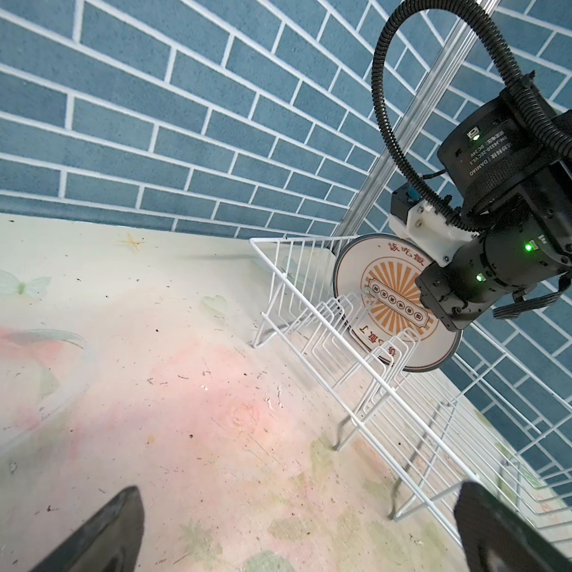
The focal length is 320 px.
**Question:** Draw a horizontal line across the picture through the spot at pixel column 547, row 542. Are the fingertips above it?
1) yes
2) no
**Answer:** 1

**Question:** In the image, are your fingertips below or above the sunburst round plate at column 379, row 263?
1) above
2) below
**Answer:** 2

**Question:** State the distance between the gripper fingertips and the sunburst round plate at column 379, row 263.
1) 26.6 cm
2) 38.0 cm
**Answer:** 2

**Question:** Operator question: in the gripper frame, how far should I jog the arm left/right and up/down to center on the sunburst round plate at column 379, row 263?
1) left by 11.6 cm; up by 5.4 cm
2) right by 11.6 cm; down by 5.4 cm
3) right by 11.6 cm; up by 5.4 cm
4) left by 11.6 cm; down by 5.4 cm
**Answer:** 2

